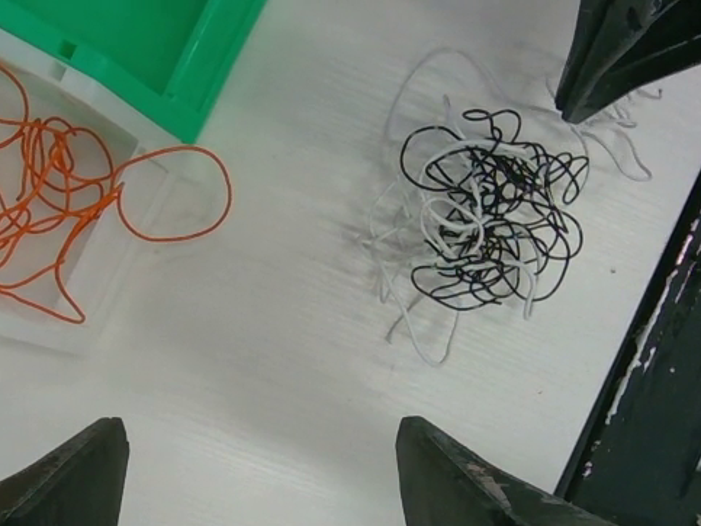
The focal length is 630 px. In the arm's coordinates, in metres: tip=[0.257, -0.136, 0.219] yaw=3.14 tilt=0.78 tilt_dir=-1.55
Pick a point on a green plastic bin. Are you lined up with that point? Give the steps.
Green plastic bin: pixel (153, 45)
Going straight down, the gripper lands at: (273, 345)
Gap right in the image ≈ -0.063 m
Gap up in the image ≈ 0.163 m
Image right, in the arm's axes = (cos(yaw), sin(yaw)) = (cos(3.14), sin(3.14)) = (-1.000, 0.002)
Image up, in the arm's axes = (-sin(yaw), cos(yaw)) = (-0.002, -1.000)
Move = gap right · image right + gap up · image up = -0.063 · (-1.000, 0.002) + 0.163 · (-0.002, -1.000) = (0.063, -0.163) m
New position = tip + move = (0.257, -0.136) + (0.063, -0.163) = (0.320, -0.299) m
Distance to move = √(0.063² + (-0.163)²) = 0.175 m
Lined up (within 0.02 m)? 0.175 ≥ 0.02, so no
